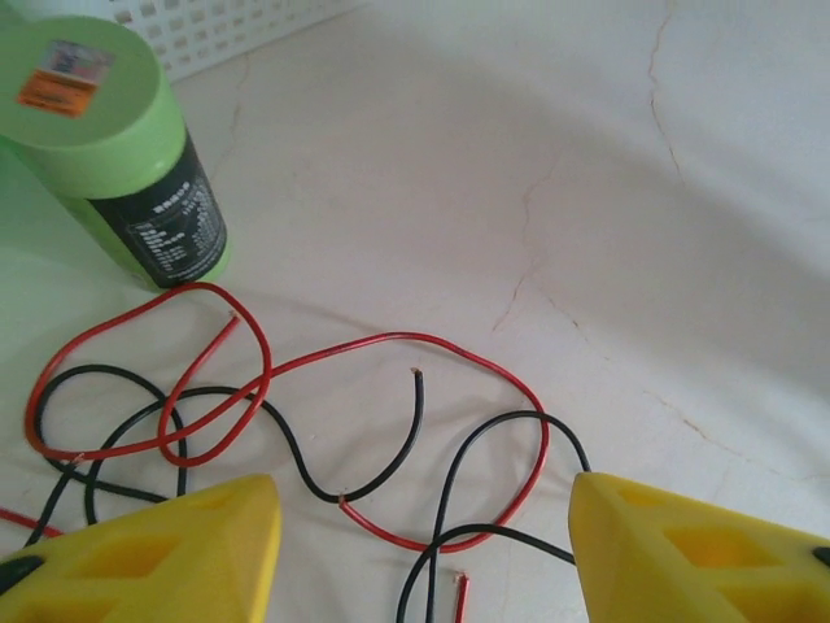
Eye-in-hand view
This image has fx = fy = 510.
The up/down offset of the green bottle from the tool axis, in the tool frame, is 4 centimetres up.
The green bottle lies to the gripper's left.
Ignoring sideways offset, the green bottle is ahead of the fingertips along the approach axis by 9 centimetres.
